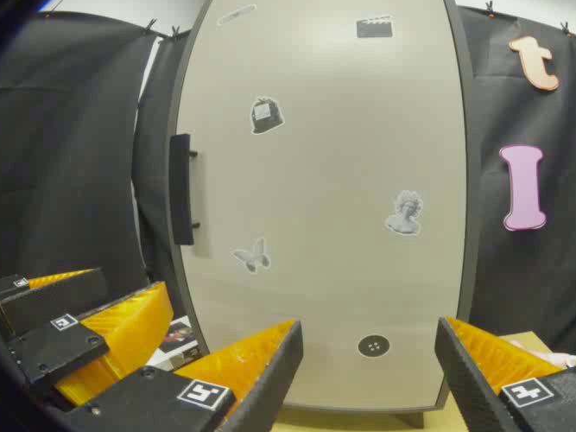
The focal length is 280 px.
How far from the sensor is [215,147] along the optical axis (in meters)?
0.332

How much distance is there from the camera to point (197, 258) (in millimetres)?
354

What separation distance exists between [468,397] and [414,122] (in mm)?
275

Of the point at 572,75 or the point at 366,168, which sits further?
the point at 572,75

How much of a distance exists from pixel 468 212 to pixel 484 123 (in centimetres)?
69.0

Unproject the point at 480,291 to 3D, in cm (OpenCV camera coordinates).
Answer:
(59.7, 28.3, 69.9)

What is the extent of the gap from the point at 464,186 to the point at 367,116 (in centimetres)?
13.3

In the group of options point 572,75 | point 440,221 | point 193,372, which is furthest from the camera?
point 572,75

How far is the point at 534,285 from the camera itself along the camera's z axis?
2.005 ft

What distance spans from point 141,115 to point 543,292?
5.589ft

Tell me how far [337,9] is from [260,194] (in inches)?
11.44

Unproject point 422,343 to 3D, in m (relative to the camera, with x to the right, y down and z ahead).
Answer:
(0.151, 0.177, 0.272)

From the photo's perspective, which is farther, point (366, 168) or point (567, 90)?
point (567, 90)

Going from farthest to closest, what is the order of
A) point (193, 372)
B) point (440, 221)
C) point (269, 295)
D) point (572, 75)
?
point (572, 75) > point (269, 295) > point (440, 221) > point (193, 372)

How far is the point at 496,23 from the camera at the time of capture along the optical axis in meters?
0.587

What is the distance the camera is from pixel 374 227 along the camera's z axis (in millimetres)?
278

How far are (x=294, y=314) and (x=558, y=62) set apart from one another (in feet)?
3.994

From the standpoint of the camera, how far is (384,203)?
0.272 meters

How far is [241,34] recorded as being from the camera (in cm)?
30.9

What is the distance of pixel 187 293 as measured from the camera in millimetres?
365

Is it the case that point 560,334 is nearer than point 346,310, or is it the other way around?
point 346,310

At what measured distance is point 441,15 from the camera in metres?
0.220

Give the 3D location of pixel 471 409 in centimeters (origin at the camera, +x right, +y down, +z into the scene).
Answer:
(6.2, 8.6, 6.3)
